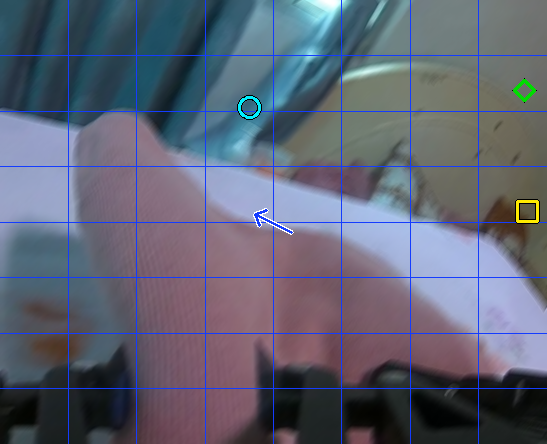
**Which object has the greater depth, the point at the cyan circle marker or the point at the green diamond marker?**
The point at the green diamond marker.

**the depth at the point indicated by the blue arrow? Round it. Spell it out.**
Forty-seven centimetres.

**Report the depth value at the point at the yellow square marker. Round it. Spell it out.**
Two hundred twenty centimetres.

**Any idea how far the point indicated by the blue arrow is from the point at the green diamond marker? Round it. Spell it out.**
One hundred eighty-four centimetres.

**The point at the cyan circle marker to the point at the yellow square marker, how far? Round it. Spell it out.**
One hundred seventy-five centimetres.

